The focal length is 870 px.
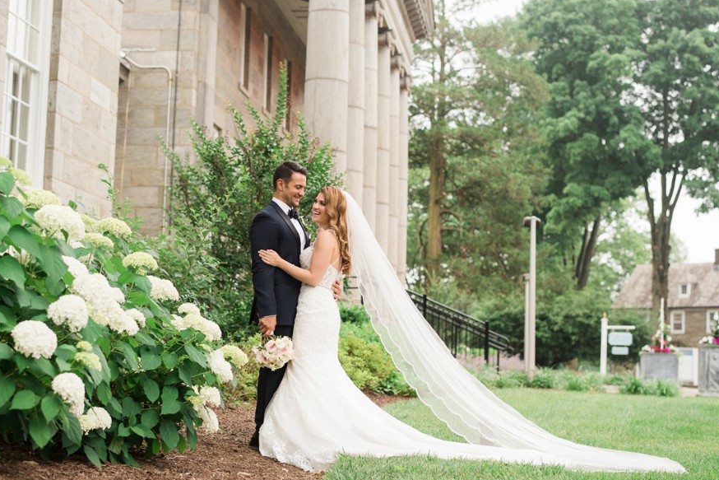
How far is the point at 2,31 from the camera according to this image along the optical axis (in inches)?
409

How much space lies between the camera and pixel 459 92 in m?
39.6

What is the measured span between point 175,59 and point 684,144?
30884 millimetres

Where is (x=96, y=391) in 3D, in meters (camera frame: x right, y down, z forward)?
(-1.69, 0.97, 5.53)

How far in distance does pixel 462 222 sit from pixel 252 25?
62.6ft

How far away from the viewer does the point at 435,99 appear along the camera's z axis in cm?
4021

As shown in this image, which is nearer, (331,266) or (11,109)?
(331,266)

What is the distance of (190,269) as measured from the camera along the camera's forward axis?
32.2 ft

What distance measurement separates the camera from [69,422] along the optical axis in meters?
5.16

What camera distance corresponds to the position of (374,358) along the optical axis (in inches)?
563

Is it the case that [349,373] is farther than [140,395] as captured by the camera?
Yes

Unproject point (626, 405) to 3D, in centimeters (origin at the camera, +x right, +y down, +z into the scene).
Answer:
(473, 293, 1546)

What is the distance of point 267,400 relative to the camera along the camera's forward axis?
25.5ft

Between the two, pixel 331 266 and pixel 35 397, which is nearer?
pixel 35 397

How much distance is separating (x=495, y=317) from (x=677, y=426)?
90.9ft

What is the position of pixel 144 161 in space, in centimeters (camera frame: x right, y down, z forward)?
(-462, -168, 1853)

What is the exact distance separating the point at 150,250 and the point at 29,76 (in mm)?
4952

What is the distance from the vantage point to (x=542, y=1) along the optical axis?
4624cm

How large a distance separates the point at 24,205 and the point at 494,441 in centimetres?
456

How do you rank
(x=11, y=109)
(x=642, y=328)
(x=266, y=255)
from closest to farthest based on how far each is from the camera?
(x=266, y=255)
(x=11, y=109)
(x=642, y=328)

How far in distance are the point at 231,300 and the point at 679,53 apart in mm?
36474

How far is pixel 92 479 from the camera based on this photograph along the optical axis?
5307 millimetres

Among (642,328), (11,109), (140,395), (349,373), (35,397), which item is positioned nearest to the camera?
(35,397)
